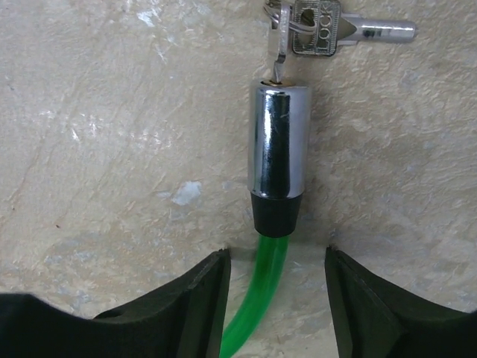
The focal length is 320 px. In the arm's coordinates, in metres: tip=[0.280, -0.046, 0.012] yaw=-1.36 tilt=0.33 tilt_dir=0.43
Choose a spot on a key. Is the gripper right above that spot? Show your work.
Key: at (343, 29)
Where the gripper would land: (278, 261)
Gap right in the picture: about 0.022 m
Gap up in the picture: about 0.095 m
Picture right, in the arm's axes = (cos(yaw), sin(yaw)) = (cos(-1.36), sin(-1.36)) = (0.209, -0.978)
Picture up, in the arm's axes = (-sin(yaw), cos(yaw)) = (0.978, 0.209)
Move = gap right * picture right + gap up * picture up = 0.022 * (0.209, -0.978) + 0.095 * (0.978, 0.209) = (0.098, -0.002) m
New position = tip + move = (0.280, -0.046) + (0.098, -0.002) = (0.378, -0.048) m
Length of the move = sqrt(0.098^2 + (-0.002)^2) = 0.098 m
Lined up (within 0.02 m)? 0.098 >= 0.02, so no
